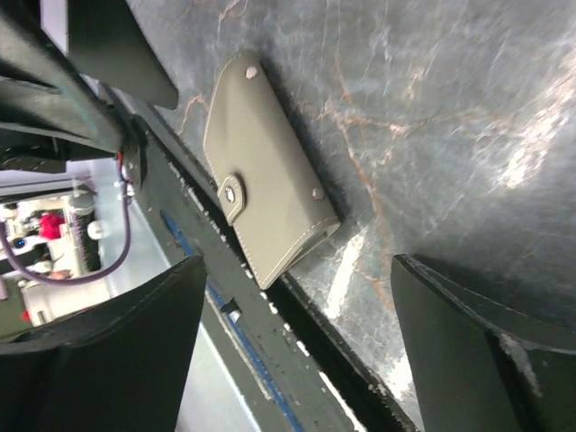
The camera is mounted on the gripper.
Please report the left/right offset of the grey-taupe card holder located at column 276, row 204 from the gripper. Round it. Reply in plain English. Answer: Something like 1 cm to the left.
what's the forward distance to the grey-taupe card holder from the fingertips along the gripper's pointing direction
Round it. Reply in plain English. Answer: Estimated 4 cm.
